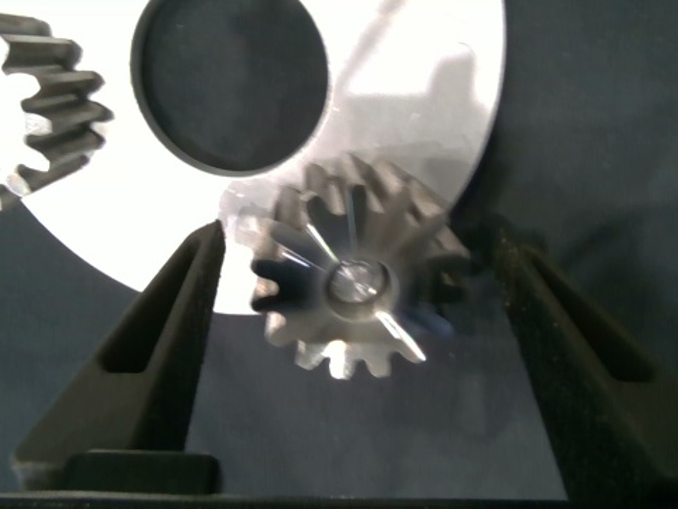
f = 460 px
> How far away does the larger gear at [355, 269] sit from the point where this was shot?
About 4.4 in from the camera.
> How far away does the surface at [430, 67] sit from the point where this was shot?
About 4.7 in from the camera.
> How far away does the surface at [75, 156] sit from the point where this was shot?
About 4.6 in from the camera.
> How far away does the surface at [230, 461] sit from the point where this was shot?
About 7.3 in from the camera.
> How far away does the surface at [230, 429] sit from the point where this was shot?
About 7.0 in from the camera.
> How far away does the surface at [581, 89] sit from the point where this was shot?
About 5.2 in from the camera.
